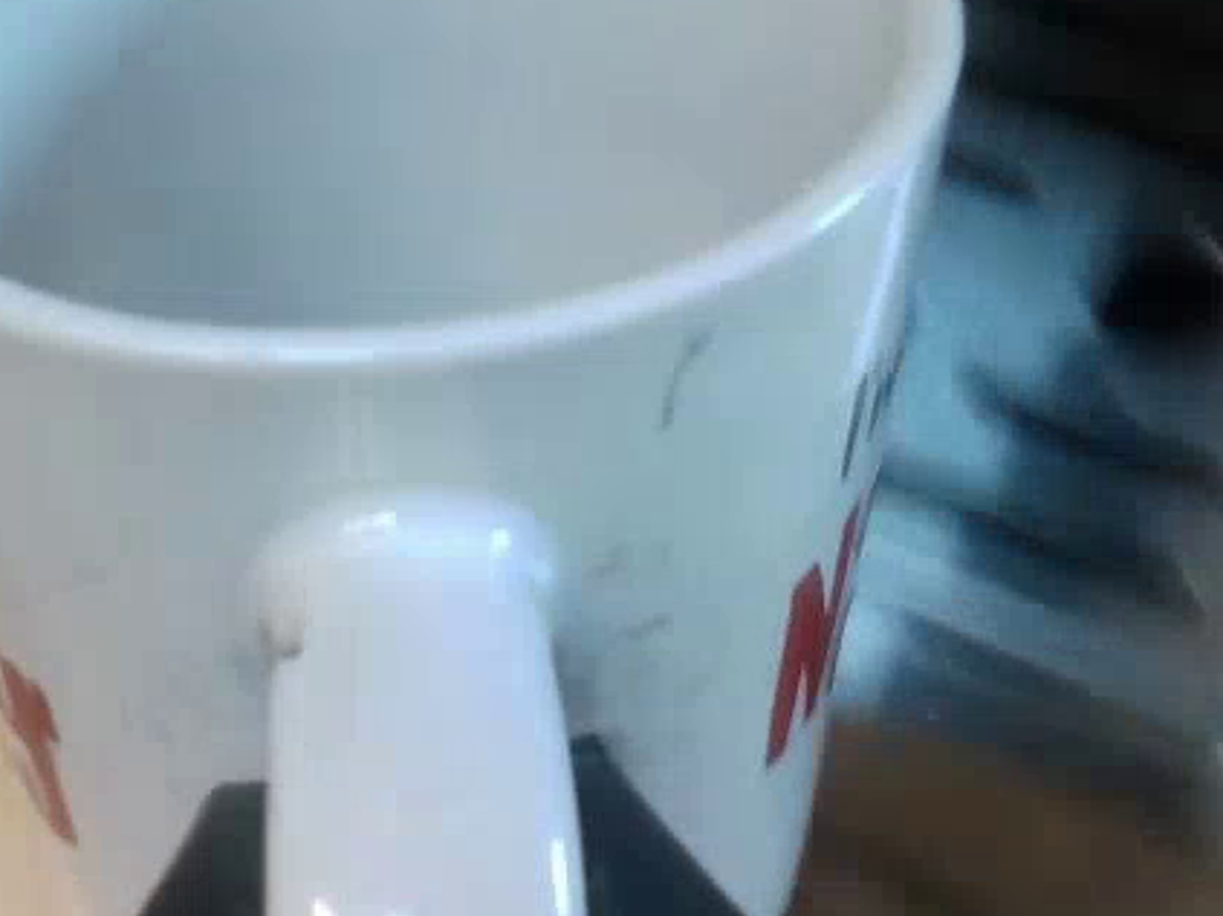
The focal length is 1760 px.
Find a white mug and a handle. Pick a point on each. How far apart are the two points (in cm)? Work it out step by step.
White mug: pixel (365, 192), depth ≈ 16.9 cm
Handle: pixel (423, 842), depth ≈ 9.2 cm
Gap in the image plane ≈ 4.7 cm
Depth gap = 16.9 - 9.2 = 7.7 cm
Straight-line distance = sqrt(gap in the image plane^2 + depth gap^2) = sqrt(4.7^2 + 7.7^2) = 9.0 cm
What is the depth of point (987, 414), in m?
0.22
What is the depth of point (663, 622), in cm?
12.4
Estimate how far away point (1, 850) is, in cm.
26.8
